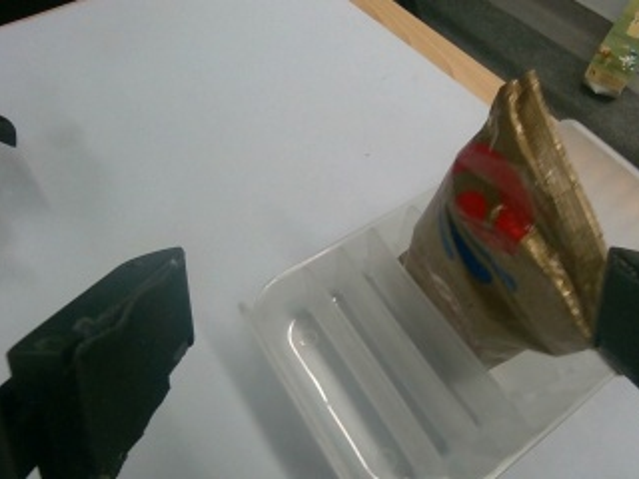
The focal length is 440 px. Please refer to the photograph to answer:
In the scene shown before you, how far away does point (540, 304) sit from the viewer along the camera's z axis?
0.142 m

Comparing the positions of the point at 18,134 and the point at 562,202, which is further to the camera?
the point at 18,134

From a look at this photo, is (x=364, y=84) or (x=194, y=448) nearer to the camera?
(x=194, y=448)

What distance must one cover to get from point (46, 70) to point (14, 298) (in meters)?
0.235

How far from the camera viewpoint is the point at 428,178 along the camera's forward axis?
14.07 inches

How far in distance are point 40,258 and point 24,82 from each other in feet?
0.642

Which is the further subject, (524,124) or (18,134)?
(18,134)

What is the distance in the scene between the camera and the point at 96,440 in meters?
0.064

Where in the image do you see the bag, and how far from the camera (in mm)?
(504, 262), 153 mm

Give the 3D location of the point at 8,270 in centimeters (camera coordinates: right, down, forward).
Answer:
(-22.2, 2.2, 33.0)

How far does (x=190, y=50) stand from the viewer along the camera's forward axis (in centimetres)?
44.3

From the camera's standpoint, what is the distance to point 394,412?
268 millimetres

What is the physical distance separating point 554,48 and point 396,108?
1323 mm

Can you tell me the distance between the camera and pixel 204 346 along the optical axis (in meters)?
0.296

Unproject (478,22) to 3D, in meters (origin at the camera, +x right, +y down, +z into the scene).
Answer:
(0.552, -0.752, 1.457)

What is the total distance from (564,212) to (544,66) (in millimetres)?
1495

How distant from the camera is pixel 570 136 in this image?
268 mm

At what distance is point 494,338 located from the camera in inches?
7.32
